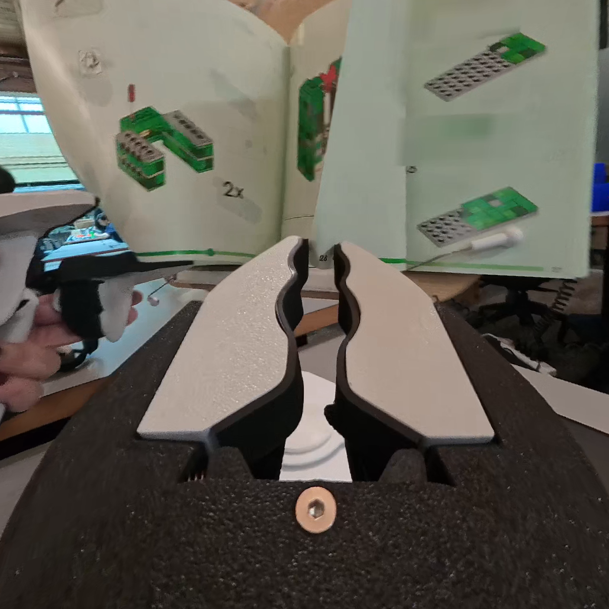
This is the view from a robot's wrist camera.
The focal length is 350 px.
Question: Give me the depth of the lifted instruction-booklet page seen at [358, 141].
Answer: Roughly 13 centimetres from the viewpoint.

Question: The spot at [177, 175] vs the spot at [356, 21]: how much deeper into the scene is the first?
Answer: Around 10 centimetres deeper.

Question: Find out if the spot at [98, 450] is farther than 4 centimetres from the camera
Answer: yes

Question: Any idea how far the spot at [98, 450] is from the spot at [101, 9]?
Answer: Close to 25 centimetres.

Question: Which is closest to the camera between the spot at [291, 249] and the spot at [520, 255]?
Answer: The spot at [291, 249] sits closer.

